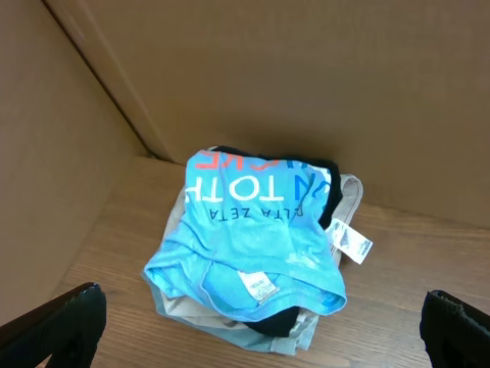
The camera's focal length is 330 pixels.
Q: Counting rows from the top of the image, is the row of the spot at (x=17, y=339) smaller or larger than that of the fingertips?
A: larger
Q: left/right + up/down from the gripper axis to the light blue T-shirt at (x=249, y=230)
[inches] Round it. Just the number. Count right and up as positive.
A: -1, -6
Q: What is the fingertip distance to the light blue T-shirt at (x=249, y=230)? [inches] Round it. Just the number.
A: 12
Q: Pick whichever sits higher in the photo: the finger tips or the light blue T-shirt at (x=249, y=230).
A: the light blue T-shirt at (x=249, y=230)
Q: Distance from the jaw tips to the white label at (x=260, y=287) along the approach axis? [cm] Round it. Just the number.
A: 21
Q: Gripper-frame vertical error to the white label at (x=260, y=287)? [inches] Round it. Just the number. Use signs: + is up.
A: -8
